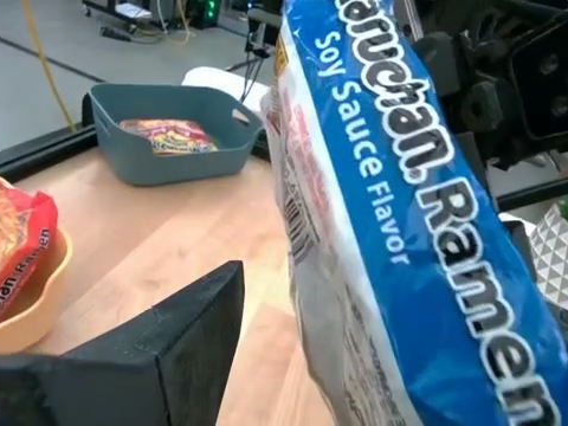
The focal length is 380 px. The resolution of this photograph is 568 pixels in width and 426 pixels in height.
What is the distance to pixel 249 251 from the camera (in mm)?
438

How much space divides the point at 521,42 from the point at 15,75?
310.6 cm

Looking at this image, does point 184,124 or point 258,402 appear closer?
point 258,402

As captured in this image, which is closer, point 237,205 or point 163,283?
point 163,283

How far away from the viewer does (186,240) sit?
427mm

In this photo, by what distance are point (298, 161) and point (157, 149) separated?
0.457 m

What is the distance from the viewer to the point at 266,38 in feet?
3.134

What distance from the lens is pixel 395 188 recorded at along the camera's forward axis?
0.204ft

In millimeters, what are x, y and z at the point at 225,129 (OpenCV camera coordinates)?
(-91, -130, 605)

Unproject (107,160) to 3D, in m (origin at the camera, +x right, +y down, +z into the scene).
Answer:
(-0.226, -0.067, 0.504)

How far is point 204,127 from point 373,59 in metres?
0.570

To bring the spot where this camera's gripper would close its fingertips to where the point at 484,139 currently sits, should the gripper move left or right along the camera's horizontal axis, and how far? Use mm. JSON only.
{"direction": "right", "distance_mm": 78}

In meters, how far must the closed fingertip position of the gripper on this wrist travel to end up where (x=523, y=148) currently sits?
0.126

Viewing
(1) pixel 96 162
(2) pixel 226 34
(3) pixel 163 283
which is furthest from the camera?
(2) pixel 226 34

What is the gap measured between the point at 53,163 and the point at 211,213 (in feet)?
0.637

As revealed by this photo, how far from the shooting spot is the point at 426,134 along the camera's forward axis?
0.063 meters

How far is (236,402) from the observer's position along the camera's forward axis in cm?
29.3

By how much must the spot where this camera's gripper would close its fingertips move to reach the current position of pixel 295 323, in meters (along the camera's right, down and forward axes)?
(-0.006, 0.087, 0.261)

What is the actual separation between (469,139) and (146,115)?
491mm

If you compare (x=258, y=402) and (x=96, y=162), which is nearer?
(x=258, y=402)

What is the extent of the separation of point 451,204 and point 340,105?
0.027 m

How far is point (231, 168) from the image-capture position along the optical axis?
1.790ft

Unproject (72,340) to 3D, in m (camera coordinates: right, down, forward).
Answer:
(-0.162, 0.098, 0.302)

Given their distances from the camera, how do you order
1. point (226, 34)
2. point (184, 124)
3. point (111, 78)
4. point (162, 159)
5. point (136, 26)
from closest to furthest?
point (162, 159) < point (184, 124) < point (111, 78) < point (136, 26) < point (226, 34)

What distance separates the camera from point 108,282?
13.99 inches

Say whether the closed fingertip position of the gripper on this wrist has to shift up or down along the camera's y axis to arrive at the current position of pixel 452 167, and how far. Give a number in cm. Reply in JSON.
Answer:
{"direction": "up", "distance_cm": 2.7}

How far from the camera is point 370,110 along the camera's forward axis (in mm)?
67
